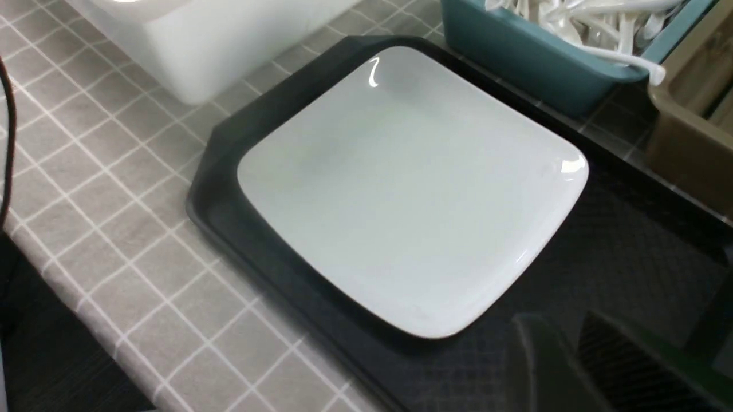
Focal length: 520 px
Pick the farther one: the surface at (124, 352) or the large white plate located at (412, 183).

The large white plate located at (412, 183).

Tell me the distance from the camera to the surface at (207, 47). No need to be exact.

About 45 cm.

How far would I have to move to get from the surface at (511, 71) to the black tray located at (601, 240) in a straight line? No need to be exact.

About 19 cm.

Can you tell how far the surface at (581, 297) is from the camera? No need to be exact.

About 41 cm.

